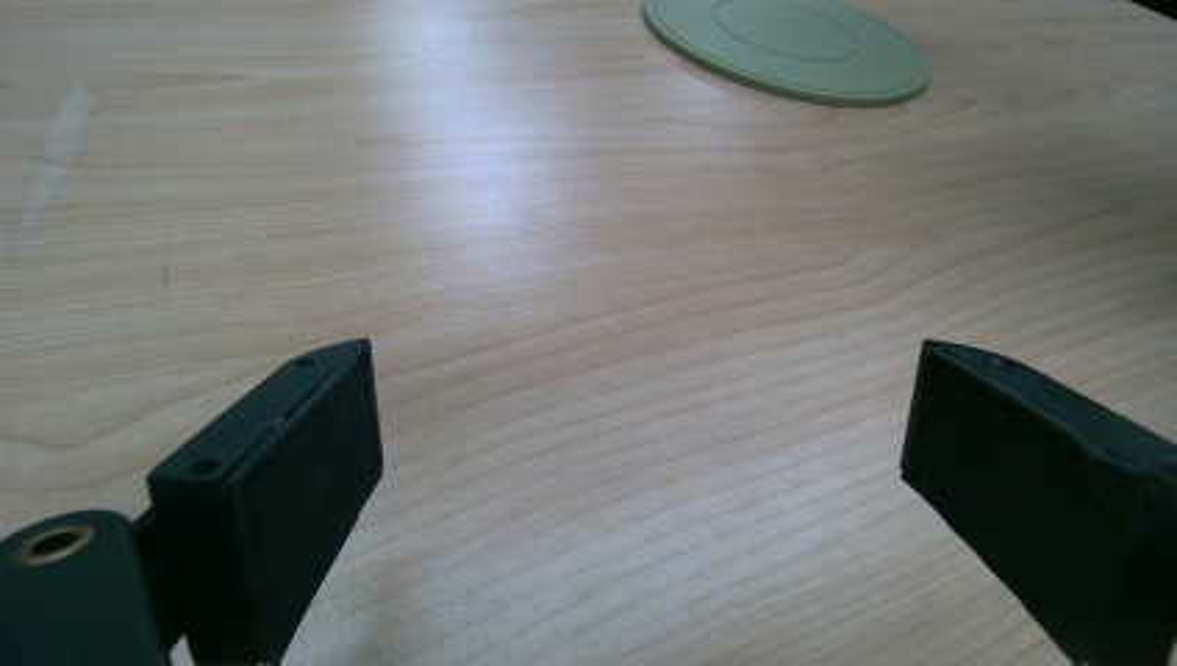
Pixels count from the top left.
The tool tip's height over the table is 3.5 cm.
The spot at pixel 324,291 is 0.0 cm above the table.
